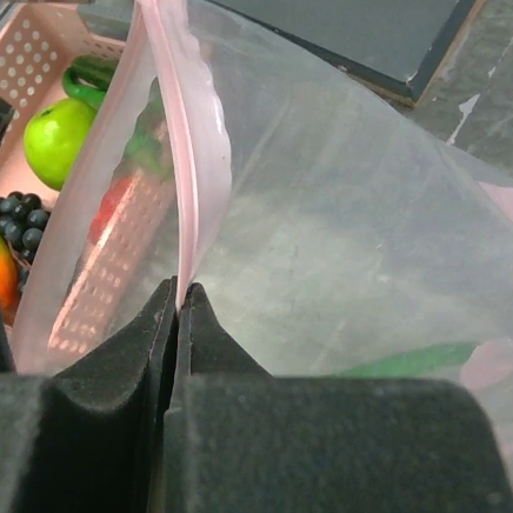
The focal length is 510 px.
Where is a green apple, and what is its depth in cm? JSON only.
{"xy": [58, 127], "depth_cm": 42.3}
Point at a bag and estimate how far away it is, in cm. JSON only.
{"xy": [442, 262], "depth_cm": 28.0}
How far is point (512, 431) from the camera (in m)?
0.298
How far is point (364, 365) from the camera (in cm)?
27.3
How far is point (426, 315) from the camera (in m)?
0.278
